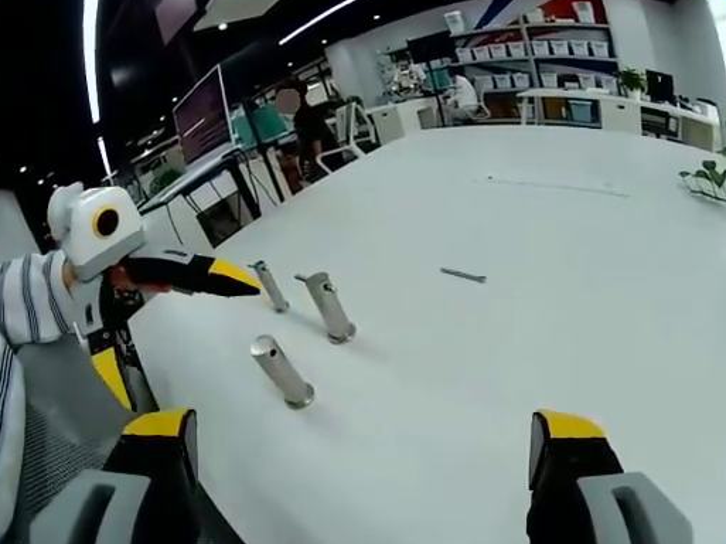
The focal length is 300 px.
the spot at [510, 51] z distance from camera: 3495 millimeters.
range to the spot at [176, 354]: 316 millimeters.
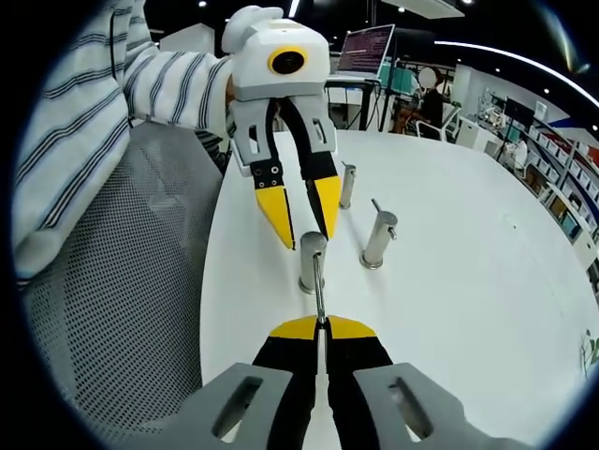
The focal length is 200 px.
the spot at [210, 82] z distance from camera: 149 millimeters.
range to the spot at [164, 160]: 212 millimeters.
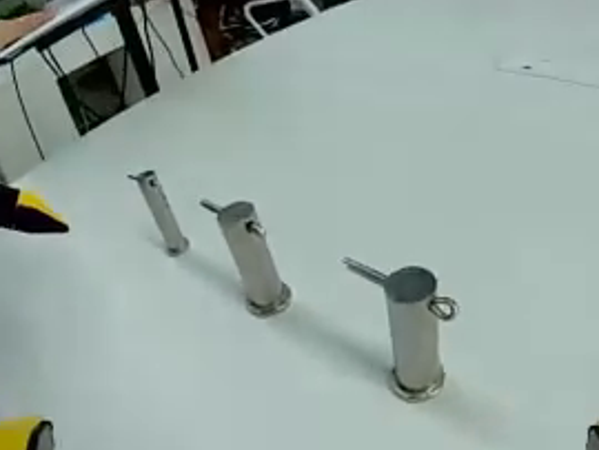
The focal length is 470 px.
the spot at [61, 373] z distance from camera: 254 millimeters.
range to the spot at [45, 309]: 309 millimeters.
